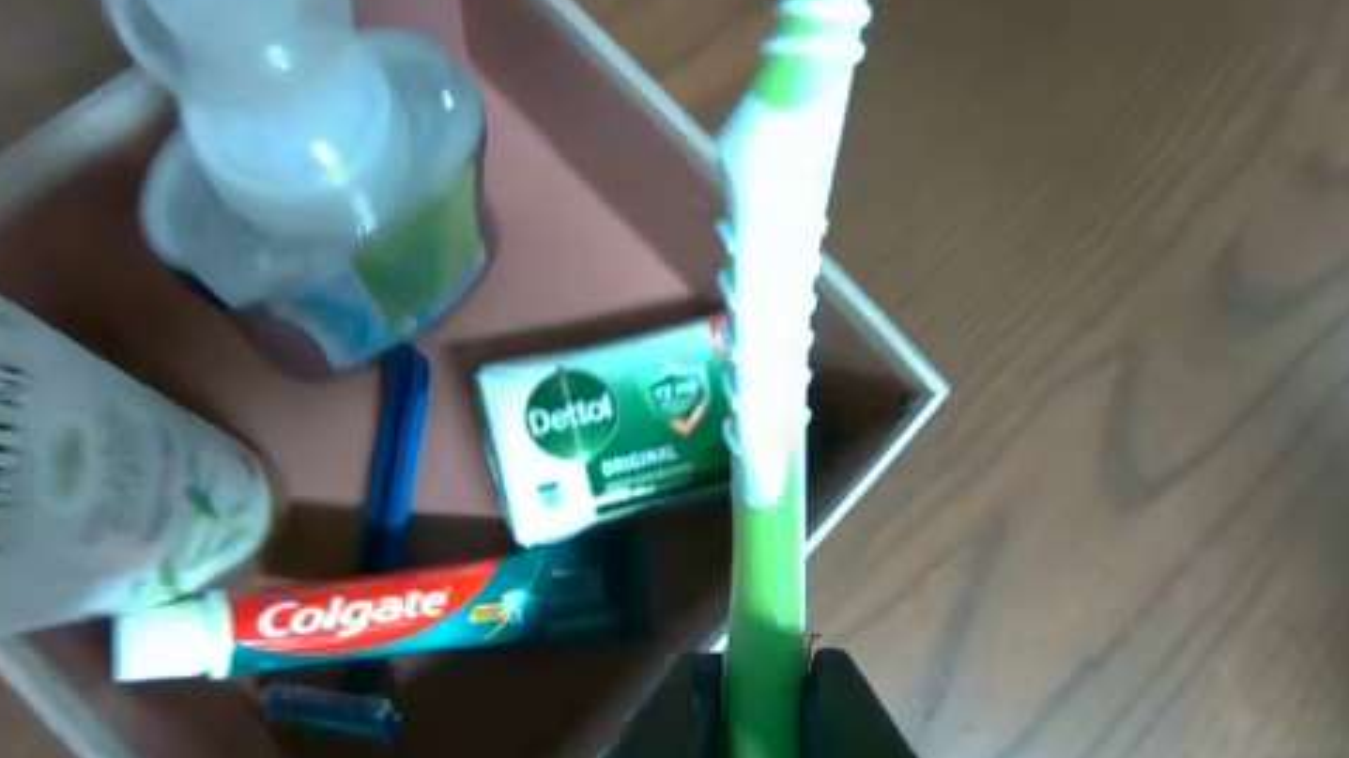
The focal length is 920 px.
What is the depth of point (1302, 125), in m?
0.393
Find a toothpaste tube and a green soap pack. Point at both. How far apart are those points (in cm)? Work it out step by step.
Toothpaste tube: pixel (559, 593), depth ≈ 27.3 cm
Green soap pack: pixel (604, 415), depth ≈ 27.7 cm
Gap across the image ≈ 5.4 cm
Depth gap = 27.7 - 27.3 = 0.4 cm
Straight-line distance = √(gap across the image² + depth gap²) = √(5.4² + 0.4²) = 5.4 cm
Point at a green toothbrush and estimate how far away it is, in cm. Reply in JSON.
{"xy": [784, 128], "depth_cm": 7.9}
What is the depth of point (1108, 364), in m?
0.349
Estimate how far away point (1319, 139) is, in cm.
39.3
